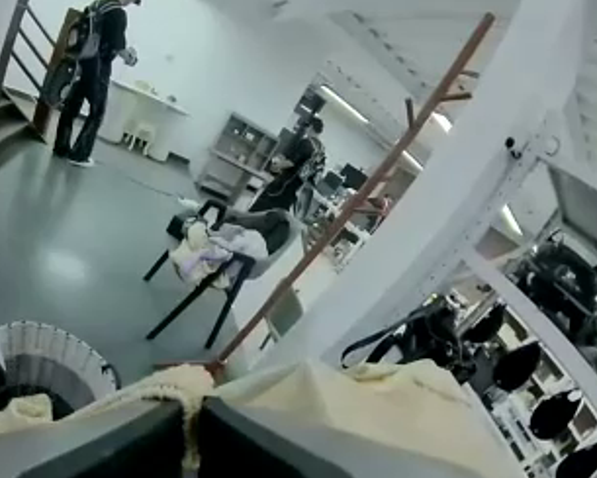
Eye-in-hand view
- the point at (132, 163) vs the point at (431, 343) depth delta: 210.0 cm
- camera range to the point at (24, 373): 58.2 cm
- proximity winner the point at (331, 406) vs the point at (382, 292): the point at (331, 406)
